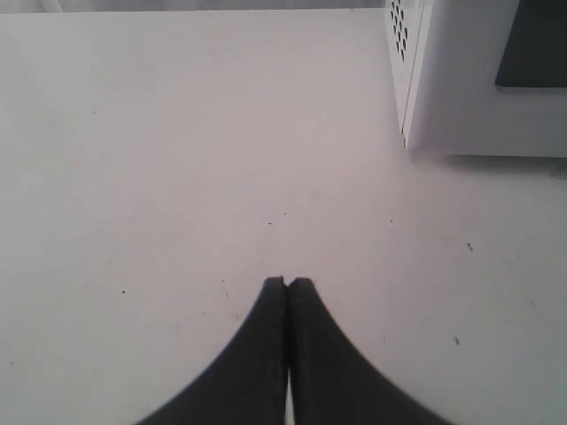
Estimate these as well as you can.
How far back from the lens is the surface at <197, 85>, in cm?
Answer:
Roughly 48.8 centimeters.
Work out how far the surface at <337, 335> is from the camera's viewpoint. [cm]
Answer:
The surface at <337, 335> sits about 8.6 centimeters away.
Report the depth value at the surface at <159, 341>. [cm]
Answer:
Around 24.7 centimeters.
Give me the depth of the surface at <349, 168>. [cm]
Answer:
About 36.6 centimeters from the camera.
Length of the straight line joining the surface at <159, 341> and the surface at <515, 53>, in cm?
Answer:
27.7 centimeters
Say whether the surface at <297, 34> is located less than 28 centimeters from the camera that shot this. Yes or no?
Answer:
No
